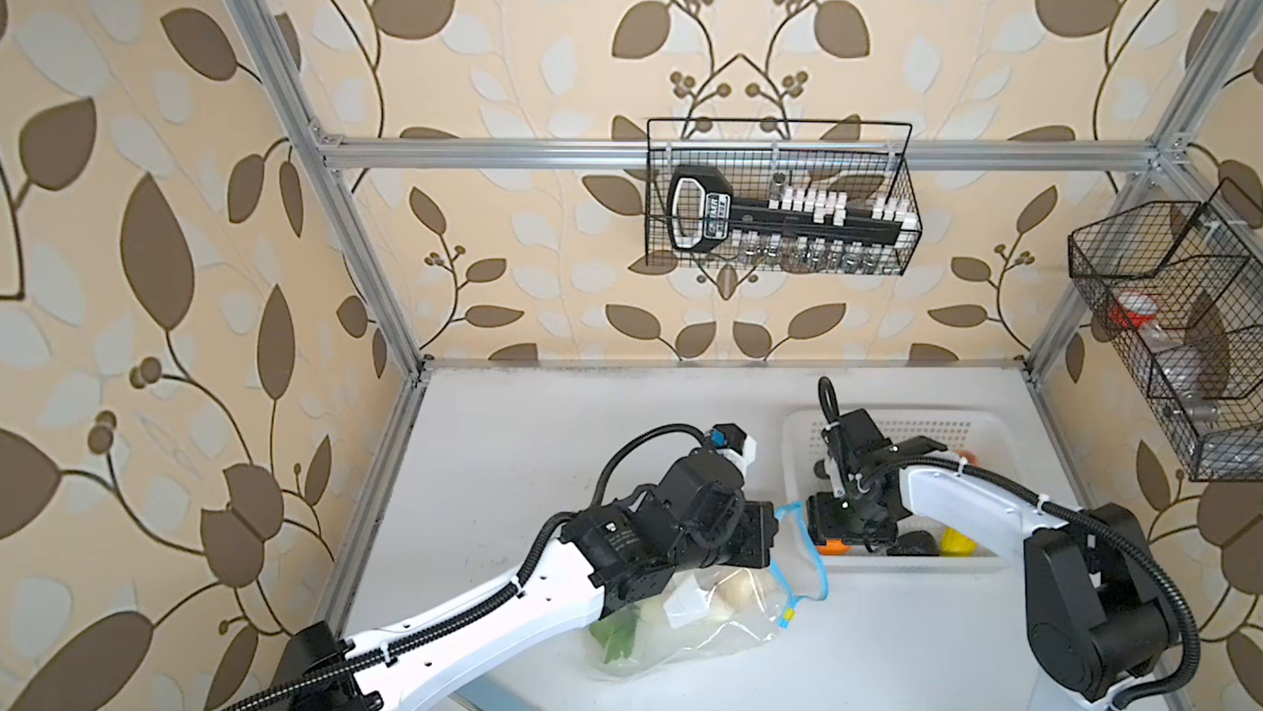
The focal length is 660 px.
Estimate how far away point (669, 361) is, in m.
1.261
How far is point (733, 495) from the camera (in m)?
0.576
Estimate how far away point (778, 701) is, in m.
0.854
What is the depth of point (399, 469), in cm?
109.7
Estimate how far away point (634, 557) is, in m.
0.532
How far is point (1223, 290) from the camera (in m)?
0.792
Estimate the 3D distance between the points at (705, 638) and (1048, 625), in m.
0.380
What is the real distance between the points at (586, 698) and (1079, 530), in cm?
61.1
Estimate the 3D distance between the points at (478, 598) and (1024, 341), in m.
1.134
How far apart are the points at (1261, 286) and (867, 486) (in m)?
0.513
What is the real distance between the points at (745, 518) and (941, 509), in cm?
19.2
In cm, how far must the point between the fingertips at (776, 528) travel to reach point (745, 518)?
10.5
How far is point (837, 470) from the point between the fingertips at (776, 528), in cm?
11.5
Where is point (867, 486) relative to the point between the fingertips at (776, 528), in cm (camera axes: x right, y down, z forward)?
9.1, -5.3, -4.8
